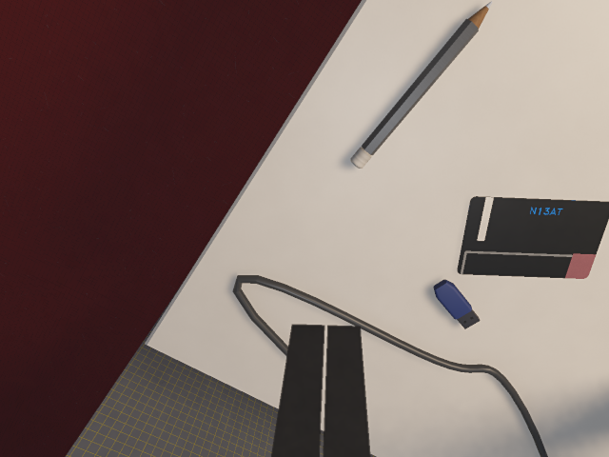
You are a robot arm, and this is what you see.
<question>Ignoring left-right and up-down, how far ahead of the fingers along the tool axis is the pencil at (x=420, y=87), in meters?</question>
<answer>0.115 m.</answer>
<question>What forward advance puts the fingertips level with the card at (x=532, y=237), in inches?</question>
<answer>4.7 in.</answer>
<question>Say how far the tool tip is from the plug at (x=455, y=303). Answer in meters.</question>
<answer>0.157 m.</answer>
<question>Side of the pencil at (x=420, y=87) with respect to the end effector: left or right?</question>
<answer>Right.</answer>
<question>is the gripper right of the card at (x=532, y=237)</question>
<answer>No.</answer>
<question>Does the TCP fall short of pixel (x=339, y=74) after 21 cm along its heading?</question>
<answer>No.</answer>
